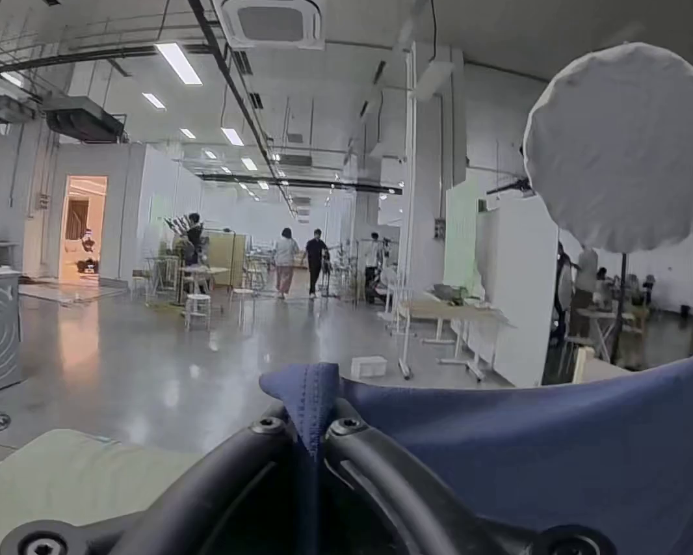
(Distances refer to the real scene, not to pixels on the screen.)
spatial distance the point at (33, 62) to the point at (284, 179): 535 cm
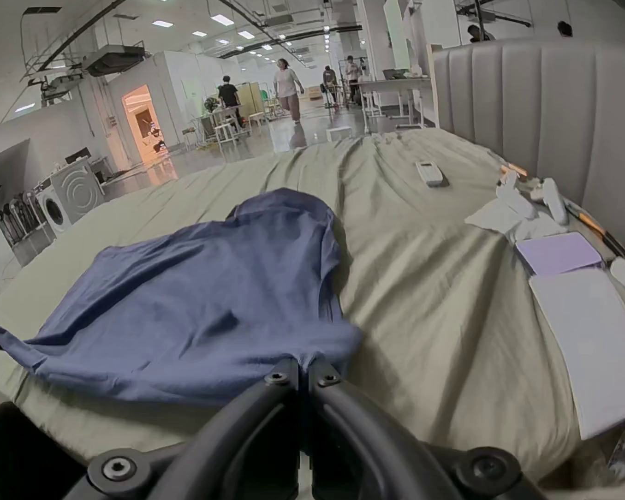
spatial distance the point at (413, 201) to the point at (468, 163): 29 cm
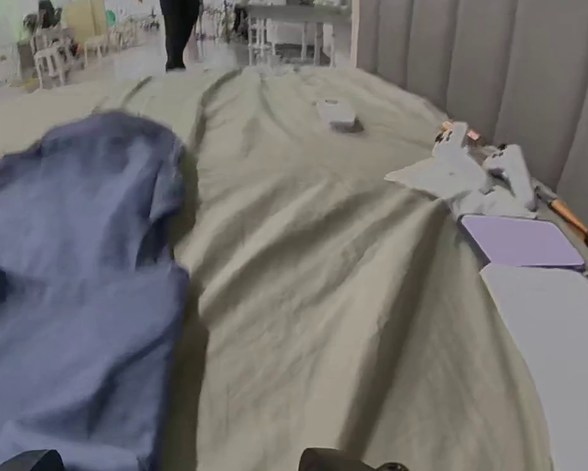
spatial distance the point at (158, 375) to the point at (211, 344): 5 cm
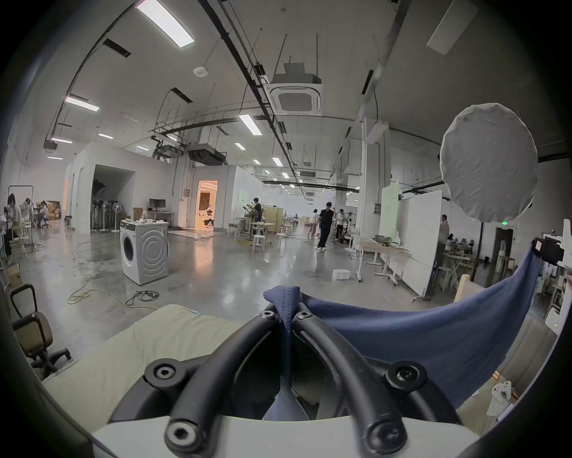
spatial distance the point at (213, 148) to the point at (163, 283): 590 cm
